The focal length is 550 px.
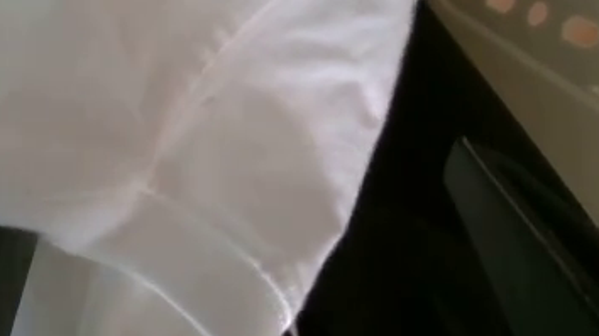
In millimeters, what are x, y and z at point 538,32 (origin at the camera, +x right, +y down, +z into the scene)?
(166, -95, 422)

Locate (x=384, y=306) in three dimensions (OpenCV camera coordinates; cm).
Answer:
(3.7, 6.1, 24.8)

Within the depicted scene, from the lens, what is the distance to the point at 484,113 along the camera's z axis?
0.33 meters

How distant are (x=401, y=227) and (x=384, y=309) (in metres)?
0.04

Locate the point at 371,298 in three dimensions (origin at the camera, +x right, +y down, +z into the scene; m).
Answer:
(0.031, 0.057, 0.249)

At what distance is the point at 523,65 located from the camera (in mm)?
425

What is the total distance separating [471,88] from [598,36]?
11.8 cm

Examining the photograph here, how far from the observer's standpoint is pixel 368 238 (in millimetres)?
264

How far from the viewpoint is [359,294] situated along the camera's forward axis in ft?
0.82

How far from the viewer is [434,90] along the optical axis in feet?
1.06

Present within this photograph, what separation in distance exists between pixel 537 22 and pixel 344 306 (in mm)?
282

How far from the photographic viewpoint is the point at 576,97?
397 millimetres

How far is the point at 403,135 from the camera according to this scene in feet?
0.98

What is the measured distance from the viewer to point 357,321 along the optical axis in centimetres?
24.3

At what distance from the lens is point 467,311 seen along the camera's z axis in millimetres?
247
